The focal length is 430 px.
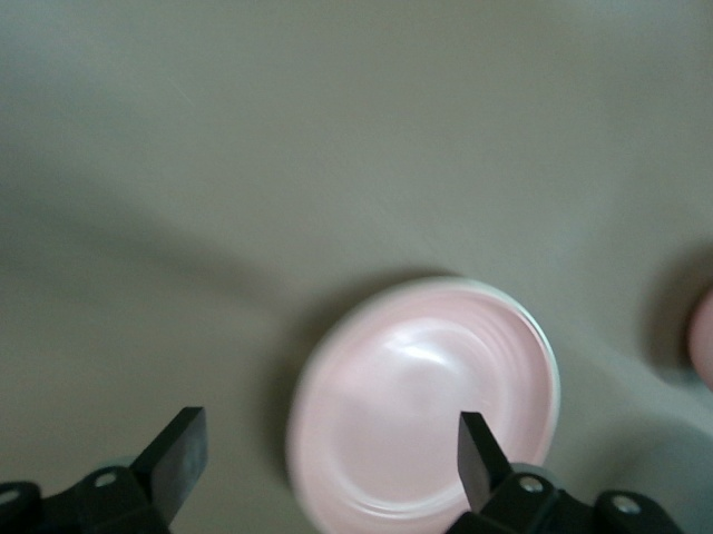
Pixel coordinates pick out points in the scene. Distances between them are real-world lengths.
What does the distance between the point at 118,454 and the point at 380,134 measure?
26.6 cm

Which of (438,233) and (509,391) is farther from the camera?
(509,391)

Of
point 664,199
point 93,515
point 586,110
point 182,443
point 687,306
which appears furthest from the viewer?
point 687,306

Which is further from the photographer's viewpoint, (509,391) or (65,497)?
(509,391)

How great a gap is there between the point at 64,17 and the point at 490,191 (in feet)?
0.888

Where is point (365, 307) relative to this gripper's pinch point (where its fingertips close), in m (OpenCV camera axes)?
(0.014, -0.038, 0.131)

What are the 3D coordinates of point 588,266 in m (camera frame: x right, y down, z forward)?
(0.179, -0.004, 0.337)

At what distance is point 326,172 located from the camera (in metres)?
0.274

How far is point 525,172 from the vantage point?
12.12 inches

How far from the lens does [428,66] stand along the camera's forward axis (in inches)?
10.88

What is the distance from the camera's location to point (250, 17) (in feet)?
0.807

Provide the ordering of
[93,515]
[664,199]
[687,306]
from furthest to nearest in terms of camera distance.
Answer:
[687,306]
[664,199]
[93,515]

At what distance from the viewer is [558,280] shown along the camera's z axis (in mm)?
332

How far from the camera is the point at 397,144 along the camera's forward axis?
28.1 cm

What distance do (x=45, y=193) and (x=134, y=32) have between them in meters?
0.101

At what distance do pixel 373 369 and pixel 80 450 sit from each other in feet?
0.627

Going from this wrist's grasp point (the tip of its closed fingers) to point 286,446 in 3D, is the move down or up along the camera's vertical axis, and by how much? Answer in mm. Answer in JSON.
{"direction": "down", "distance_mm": 61}

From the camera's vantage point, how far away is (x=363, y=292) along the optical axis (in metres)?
0.294

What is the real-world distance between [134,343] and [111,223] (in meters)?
0.074

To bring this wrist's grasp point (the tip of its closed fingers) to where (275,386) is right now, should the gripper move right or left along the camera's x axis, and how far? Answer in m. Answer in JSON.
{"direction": "left", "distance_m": 0.047}

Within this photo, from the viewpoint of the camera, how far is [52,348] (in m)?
0.254

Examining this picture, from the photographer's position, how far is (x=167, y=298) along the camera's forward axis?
0.866 feet

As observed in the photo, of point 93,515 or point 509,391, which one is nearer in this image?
point 93,515

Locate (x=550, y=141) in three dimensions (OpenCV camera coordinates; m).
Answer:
(0.137, -0.093, 0.308)

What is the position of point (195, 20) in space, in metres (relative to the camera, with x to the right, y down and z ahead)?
(-0.092, -0.141, 0.239)

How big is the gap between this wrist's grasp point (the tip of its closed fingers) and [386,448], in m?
0.153

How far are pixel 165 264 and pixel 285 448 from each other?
0.151m
